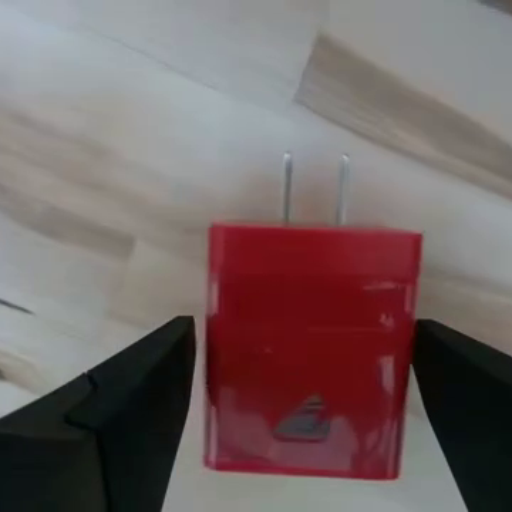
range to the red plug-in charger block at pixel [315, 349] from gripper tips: 1.1 cm
